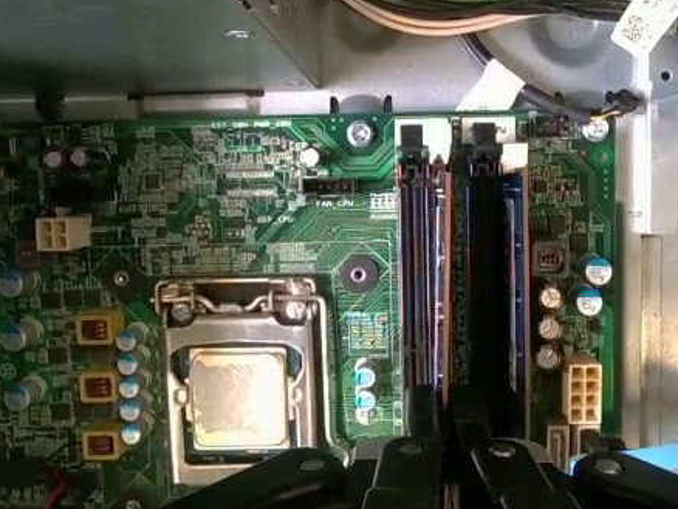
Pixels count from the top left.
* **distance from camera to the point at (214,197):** 8 inches.
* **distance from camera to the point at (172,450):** 8 inches.
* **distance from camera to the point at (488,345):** 7 inches.
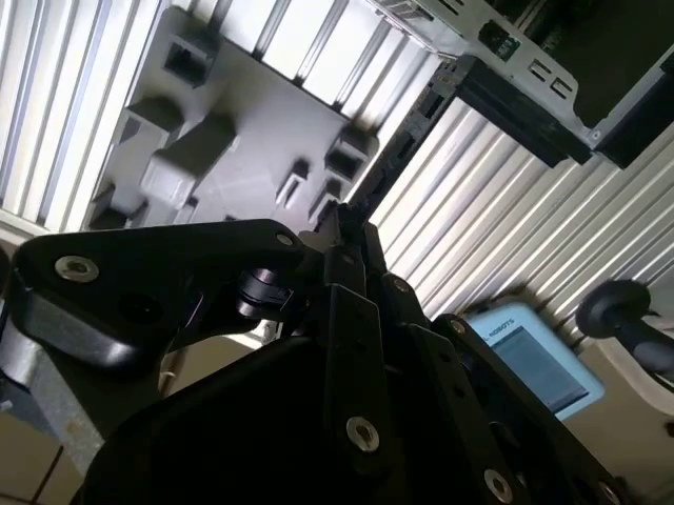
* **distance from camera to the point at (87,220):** 15 inches.
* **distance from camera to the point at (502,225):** 17 inches.
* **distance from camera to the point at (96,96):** 14 inches.
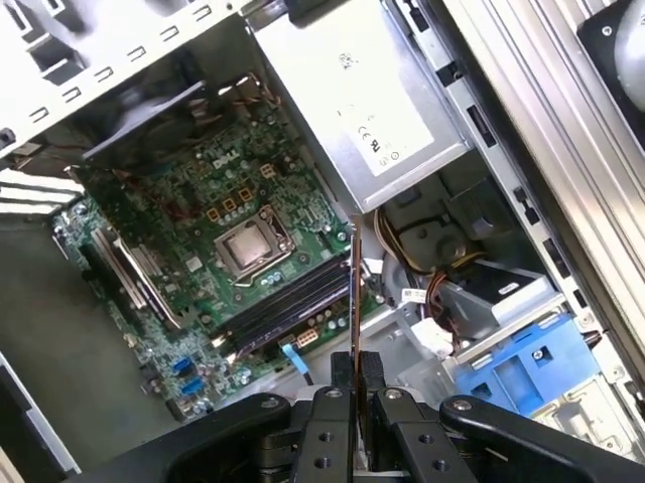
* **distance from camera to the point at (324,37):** 9 inches.
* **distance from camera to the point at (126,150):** 11 inches.
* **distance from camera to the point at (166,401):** 16 inches.
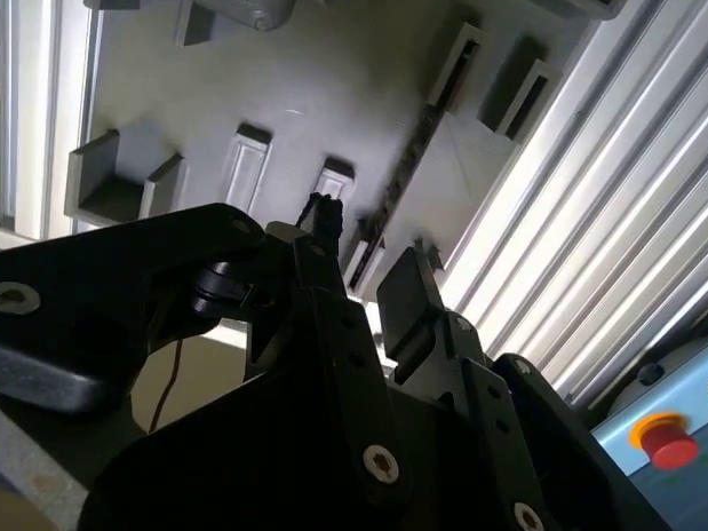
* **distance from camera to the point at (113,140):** 9 inches.
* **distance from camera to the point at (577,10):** 7 inches.
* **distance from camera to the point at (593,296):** 12 inches.
